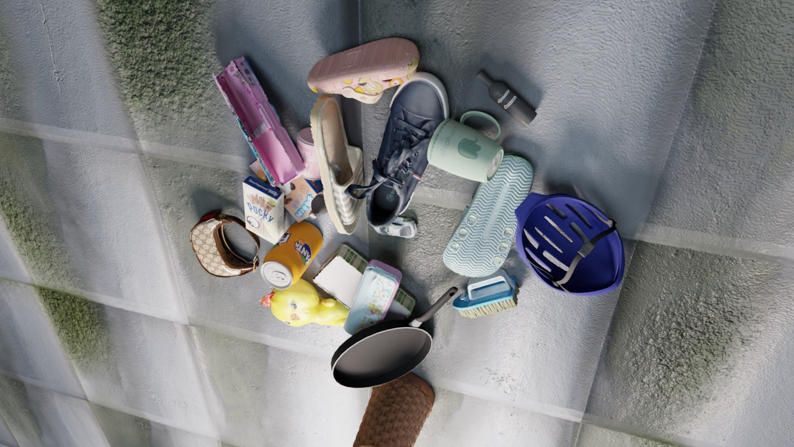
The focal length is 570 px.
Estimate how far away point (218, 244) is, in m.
1.225
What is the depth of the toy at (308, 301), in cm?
125.9
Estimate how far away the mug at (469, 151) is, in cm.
92.8
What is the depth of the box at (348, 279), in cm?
120.8
